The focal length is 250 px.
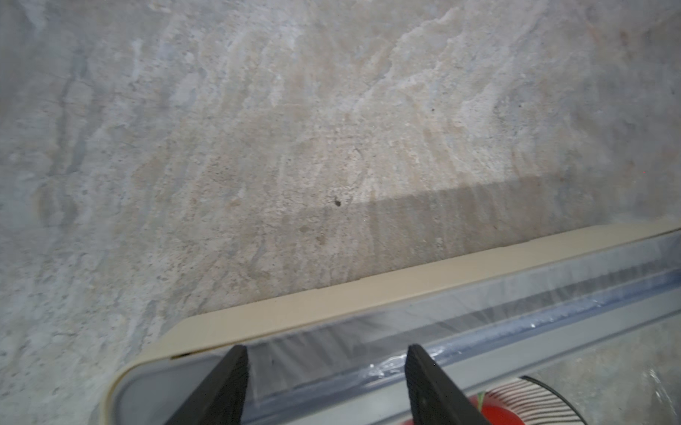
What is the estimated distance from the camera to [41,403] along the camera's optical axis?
120 mm

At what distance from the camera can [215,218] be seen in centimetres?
14.9

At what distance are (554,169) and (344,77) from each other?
19.9cm

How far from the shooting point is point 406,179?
18.6 cm

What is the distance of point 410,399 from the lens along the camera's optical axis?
0.09 meters

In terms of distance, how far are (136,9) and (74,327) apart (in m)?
0.17

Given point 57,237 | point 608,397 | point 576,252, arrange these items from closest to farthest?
1. point 57,237
2. point 576,252
3. point 608,397

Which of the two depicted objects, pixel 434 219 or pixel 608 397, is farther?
pixel 608 397

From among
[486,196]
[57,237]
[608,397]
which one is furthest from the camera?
[608,397]

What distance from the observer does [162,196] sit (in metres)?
0.14

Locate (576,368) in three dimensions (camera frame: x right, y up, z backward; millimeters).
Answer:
(197, -122, -218)

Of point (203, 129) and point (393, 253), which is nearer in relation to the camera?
point (203, 129)

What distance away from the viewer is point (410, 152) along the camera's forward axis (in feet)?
0.62

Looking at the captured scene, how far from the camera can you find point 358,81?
18.1cm

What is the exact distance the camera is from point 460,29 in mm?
210

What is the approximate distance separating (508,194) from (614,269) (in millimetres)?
80

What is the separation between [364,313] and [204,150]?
0.13 metres

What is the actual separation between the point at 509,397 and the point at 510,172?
15.5 centimetres

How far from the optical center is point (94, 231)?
0.432ft

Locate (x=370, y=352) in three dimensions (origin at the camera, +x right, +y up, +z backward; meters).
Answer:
(0.012, -0.055, -0.104)

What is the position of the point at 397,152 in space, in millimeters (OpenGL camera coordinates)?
(42, 41, -186)

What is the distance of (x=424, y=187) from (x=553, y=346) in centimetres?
11.0

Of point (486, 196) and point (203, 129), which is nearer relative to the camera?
point (203, 129)
